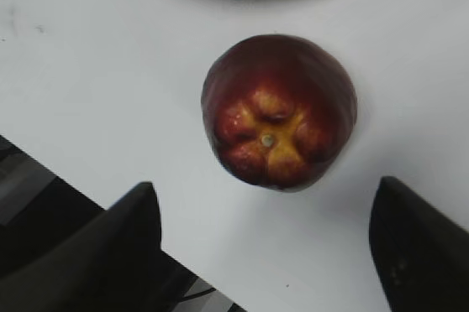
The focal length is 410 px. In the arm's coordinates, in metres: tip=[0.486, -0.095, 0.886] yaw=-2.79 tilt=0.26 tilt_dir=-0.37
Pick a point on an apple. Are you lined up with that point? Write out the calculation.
Apple: at (279, 97)
Going straight down, the gripper lands at: (282, 172)
Offset right in the image ≈ -0.003 m
Offset up in the image ≈ 0.028 m
Image right, in the arm's axes = (cos(yaw), sin(yaw)) = (cos(-2.79), sin(-2.79)) = (-0.939, -0.344)
Image up, in the arm's axes = (-sin(yaw), cos(yaw)) = (0.344, -0.939)
Move = offset right × image right + offset up × image up = -0.003 × (-0.939, -0.344) + 0.028 × (0.344, -0.939) = (0.012, -0.025) m
Target = tip + move = (0.486, -0.095) + (0.012, -0.025) = (0.498, -0.120) m
Distance to move = √(0.012² + (-0.025)²) = 0.028 m
Lined up (within 0.02 m)? 0.028 ≥ 0.02, so no
